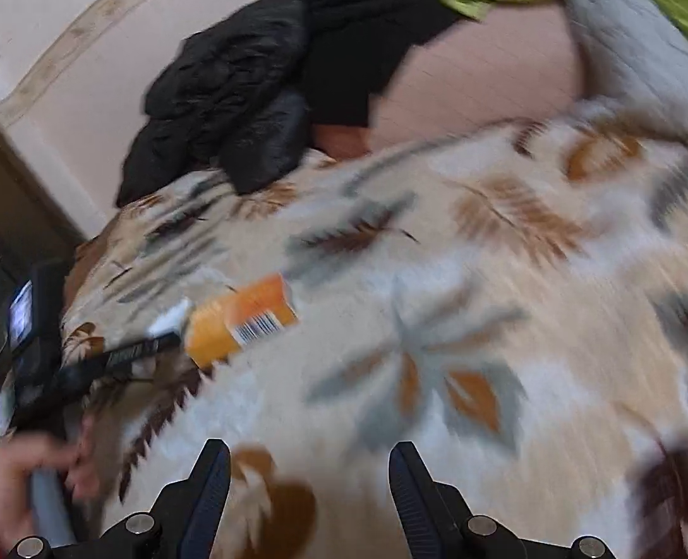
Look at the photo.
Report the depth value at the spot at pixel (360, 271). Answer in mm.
353 mm
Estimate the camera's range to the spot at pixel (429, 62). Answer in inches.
20.5 in
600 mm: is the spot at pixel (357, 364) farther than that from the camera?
Nope
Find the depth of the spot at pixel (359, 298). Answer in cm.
32.6 cm
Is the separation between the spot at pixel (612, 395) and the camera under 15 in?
Yep
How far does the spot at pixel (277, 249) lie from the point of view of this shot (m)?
0.441 m
